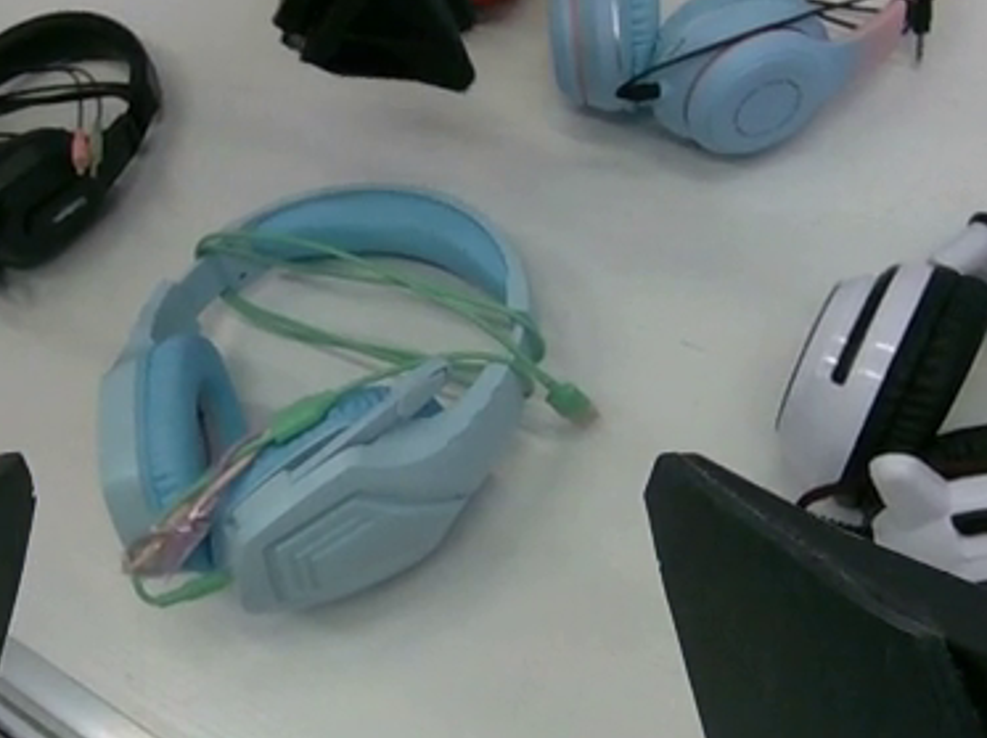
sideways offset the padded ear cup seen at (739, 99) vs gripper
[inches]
right 7.2
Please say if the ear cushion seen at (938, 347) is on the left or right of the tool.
right
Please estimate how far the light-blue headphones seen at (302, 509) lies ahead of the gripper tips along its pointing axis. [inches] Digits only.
5.1
